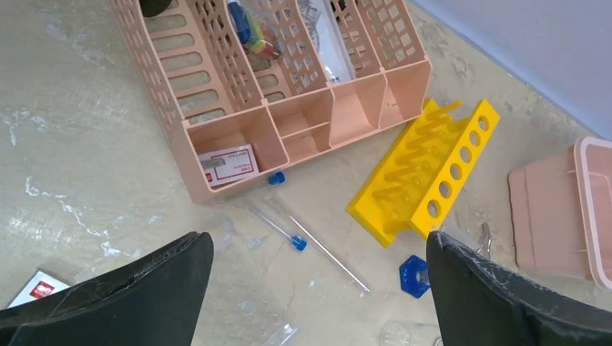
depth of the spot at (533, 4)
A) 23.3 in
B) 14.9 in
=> A)
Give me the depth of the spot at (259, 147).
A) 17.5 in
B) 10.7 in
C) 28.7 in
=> A)
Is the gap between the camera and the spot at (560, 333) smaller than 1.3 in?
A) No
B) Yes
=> A)
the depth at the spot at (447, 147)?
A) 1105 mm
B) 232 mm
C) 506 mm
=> C)
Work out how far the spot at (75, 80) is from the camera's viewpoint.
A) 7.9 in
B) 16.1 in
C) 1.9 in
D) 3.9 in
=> B)
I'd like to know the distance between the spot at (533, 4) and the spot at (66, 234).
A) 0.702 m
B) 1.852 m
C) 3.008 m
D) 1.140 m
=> A)
